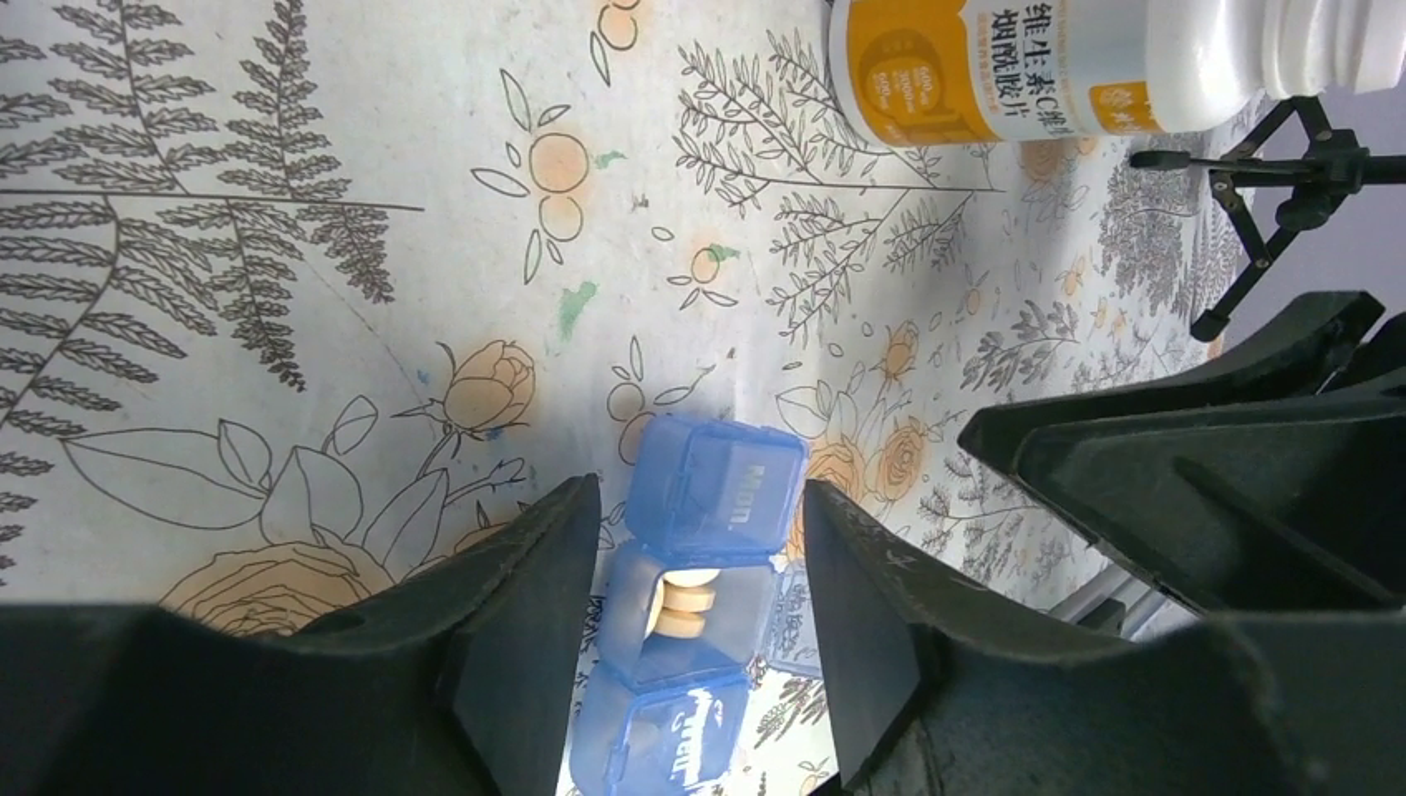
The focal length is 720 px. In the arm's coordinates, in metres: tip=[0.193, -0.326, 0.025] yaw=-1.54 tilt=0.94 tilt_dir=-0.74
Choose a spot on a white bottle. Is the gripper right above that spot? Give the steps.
White bottle: pixel (959, 70)
Going straight down, the gripper lands at: (695, 495)
Error right in the image ~ 0.062 m
Error up in the image ~ 0.087 m
Image right, in the arm's axes = (cos(yaw), sin(yaw)) = (cos(-1.54), sin(-1.54)) = (0.031, -1.000)
Image up, in the arm's axes = (-sin(yaw), cos(yaw)) = (1.000, 0.031)
Move = error right * image right + error up * image up = 0.062 * (0.031, -1.000) + 0.087 * (1.000, 0.031) = (0.089, -0.059) m
New position = tip + move = (0.193, -0.326) + (0.089, -0.059) = (0.282, -0.385) m
Length of the move = sqrt(0.089**2 + (-0.059)**2) = 0.107 m
Lined up (within 0.02 m)? 0.107 >= 0.02, so no
